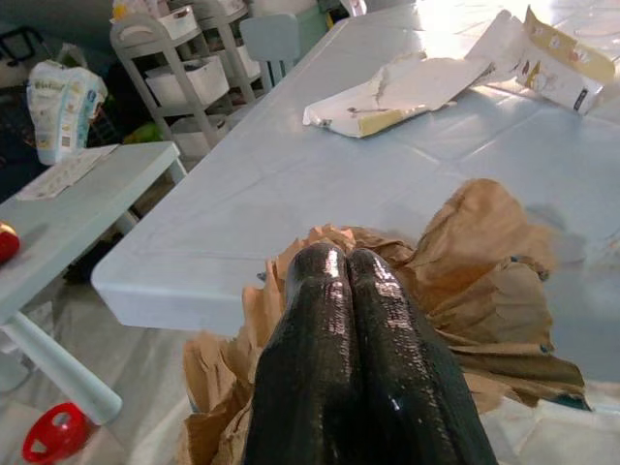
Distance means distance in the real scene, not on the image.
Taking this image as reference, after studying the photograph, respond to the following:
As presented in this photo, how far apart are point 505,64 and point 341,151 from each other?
164 mm

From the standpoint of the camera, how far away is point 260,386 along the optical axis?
63 mm

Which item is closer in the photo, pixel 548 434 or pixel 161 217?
pixel 161 217

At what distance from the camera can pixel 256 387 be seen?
0.210ft

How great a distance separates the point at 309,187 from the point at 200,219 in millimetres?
87

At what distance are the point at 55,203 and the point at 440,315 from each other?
1240 millimetres

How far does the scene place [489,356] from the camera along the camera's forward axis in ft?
0.33

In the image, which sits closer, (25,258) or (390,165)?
(390,165)

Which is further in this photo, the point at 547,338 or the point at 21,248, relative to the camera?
the point at 21,248

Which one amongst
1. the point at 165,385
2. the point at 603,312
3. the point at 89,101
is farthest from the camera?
the point at 89,101

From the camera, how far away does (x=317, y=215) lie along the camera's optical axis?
10.32 inches

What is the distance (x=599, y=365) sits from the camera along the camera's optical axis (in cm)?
15.5

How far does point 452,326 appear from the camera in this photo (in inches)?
4.43

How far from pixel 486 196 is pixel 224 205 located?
0.22m

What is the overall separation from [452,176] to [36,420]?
1.32 meters

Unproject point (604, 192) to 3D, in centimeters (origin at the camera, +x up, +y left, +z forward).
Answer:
(2.1, -15.9, 21.2)

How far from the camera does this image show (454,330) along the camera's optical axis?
112 millimetres

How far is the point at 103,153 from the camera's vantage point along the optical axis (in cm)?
130.6

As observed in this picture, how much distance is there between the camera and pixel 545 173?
0.24 meters

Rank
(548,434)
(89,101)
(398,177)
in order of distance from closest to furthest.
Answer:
(398,177) → (548,434) → (89,101)

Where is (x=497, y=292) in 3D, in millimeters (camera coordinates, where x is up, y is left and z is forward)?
(-16, -50, 105)

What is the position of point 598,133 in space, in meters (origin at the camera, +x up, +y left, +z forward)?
(0.064, -0.187, 0.256)
